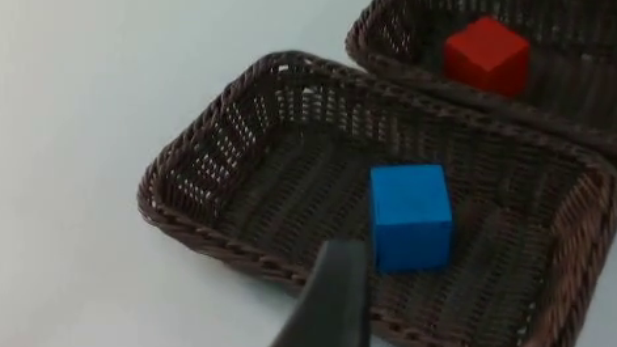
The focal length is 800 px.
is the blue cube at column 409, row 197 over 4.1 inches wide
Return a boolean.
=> false
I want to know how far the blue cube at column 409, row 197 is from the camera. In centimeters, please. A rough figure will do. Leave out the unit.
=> 52
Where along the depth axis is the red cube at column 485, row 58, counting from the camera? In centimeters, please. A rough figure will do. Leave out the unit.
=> 62
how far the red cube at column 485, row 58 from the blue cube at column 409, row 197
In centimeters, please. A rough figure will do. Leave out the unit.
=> 15
